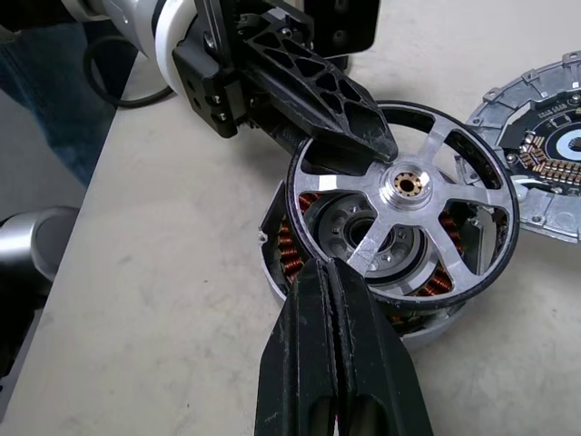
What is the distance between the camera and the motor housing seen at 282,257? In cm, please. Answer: 13.4
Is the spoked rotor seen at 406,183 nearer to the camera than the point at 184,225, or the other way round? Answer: spoked rotor seen at 406,183
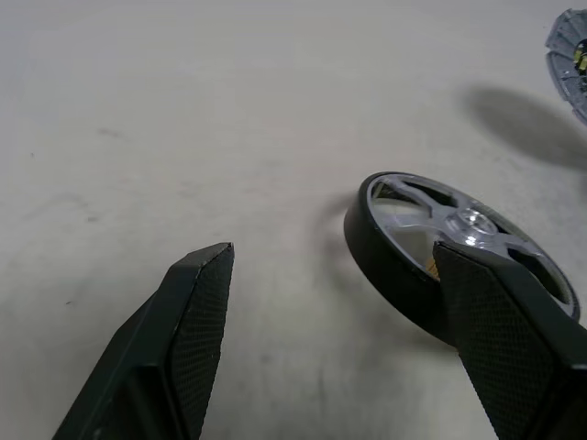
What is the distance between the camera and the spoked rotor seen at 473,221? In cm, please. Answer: 13.1
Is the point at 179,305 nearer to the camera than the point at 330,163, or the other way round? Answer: point at 179,305
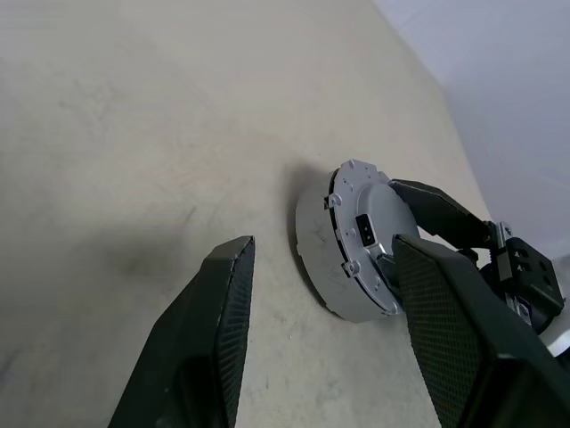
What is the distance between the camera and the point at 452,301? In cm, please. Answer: 6.8
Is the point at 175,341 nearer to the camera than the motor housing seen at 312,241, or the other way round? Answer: point at 175,341
